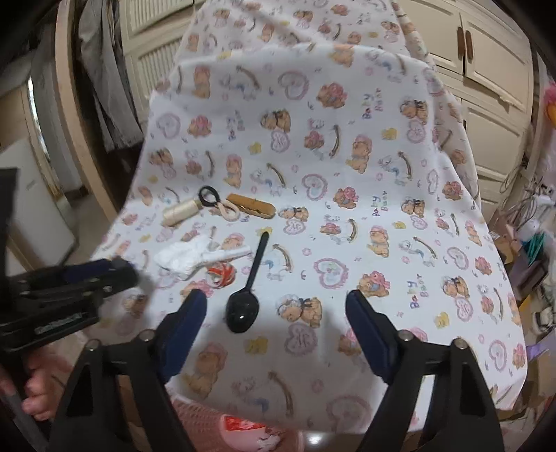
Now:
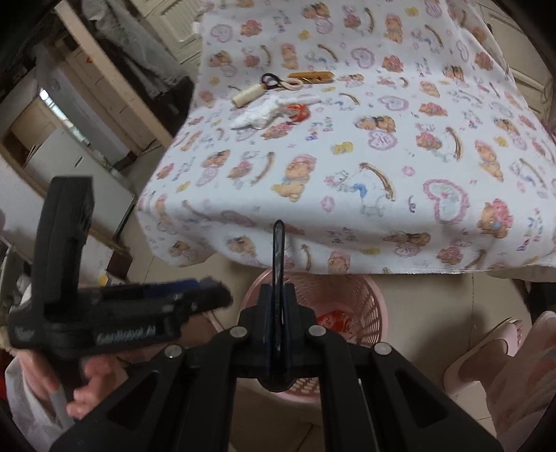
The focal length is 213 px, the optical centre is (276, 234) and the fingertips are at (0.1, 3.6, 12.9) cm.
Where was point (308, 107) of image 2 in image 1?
[235, 267]
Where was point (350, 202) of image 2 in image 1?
[252, 414]
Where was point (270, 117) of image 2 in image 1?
[192, 270]
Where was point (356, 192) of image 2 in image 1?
[258, 407]
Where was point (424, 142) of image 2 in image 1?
[347, 345]
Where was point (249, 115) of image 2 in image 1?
[172, 261]
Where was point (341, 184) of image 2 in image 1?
[246, 395]
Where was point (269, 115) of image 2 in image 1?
[192, 269]
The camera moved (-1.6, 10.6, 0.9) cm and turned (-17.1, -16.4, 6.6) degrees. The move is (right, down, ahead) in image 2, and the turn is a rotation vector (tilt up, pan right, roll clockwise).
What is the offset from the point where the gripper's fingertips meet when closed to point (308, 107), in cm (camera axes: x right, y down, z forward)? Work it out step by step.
In image 1: (235, 267)
Lens distortion: too large to triangulate
Estimated depth ≈ 20.4 cm
Right of the camera ≈ 3.6 cm
Down from the camera ≈ -14.0 cm
From the fingertips = (right, down, depth) - fingertips = (3.6, -14.0, 20.4) - (0.1, 3.6, 12.9) = (3.5, -17.6, 7.5) cm
Between the fingers? no
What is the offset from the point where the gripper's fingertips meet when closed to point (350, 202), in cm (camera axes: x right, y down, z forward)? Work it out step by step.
In image 1: (252, 414)
Lens distortion: too large to triangulate
Estimated depth ≈ 12.9 cm
Right of the camera ≈ 4.7 cm
Down from the camera ≈ -2.1 cm
From the fingertips = (right, down, depth) - fingertips = (4.7, -2.1, 12.9) - (0.1, 3.6, 12.9) = (4.6, -5.7, 0.0) cm
Between the fingers? no
